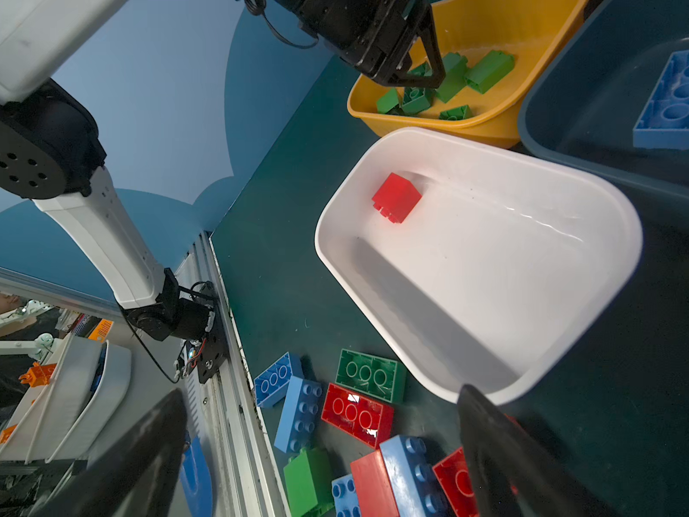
viewer distance to the long blue brick at [299, 413] - 30cm
viewer distance to the red block at [362, 417] - 26cm
viewer distance to the yellow tub at [523, 27] - 32cm
viewer distance to the white tub at [480, 284] - 25cm
